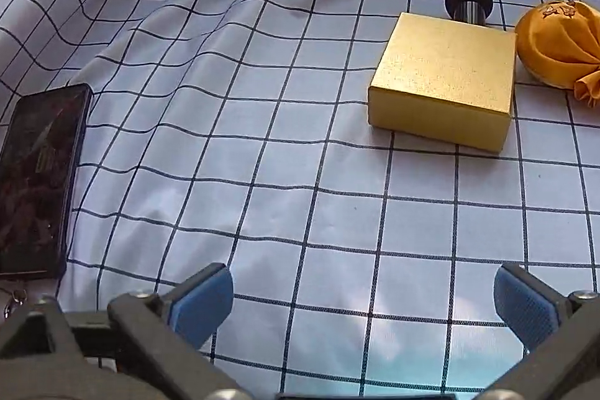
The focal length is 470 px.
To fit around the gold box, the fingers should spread 87 millimetres.
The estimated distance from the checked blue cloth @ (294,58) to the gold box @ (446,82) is 132 millimetres.
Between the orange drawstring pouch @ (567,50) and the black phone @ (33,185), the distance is 395 millimetres.
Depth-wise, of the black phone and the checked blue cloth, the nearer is the black phone.
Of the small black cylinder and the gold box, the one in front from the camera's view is the gold box.
